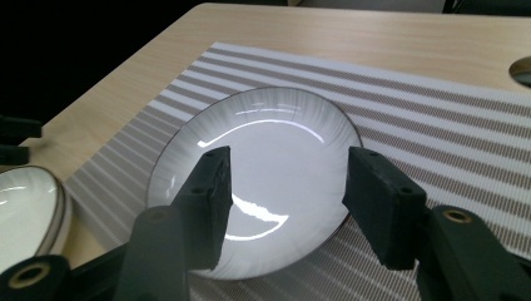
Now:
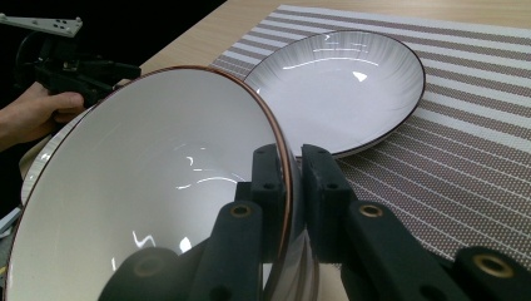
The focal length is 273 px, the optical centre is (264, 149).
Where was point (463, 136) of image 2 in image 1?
hidden
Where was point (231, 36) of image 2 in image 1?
[159, 81]
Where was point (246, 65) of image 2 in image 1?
[173, 121]
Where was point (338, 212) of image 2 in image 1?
on the gripper
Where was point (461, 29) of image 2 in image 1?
[400, 81]
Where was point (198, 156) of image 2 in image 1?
out of view
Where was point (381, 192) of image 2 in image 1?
out of view
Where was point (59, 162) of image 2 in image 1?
out of view
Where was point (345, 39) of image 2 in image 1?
[278, 97]
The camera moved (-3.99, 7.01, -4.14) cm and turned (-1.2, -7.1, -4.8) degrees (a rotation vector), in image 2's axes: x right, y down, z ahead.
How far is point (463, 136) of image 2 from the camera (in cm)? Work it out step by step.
Match in image 1: hidden, so can't triangulate
Depth by eye ≈ 22.0 cm
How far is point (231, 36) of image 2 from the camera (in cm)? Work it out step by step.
Match in image 1: (159, 81)
Lens distortion: small
With the camera's turn undone = (159, 81) rotated by (1.2, 7.1, 4.8) degrees = (202, 71)
Disparity in y = 71 − 36 = 35 px
Pixels from centre = 71 − 149 = -78 px
Depth = (focal length × move down − pixels from centre × move ahead) ÷ disparity = (273 × 7.01 − (-78) × (-4.14)) ÷ 35 = (1913.73 − 322.92) ÷ 35 = 1590.81 ÷ 35 = 45.5 cm
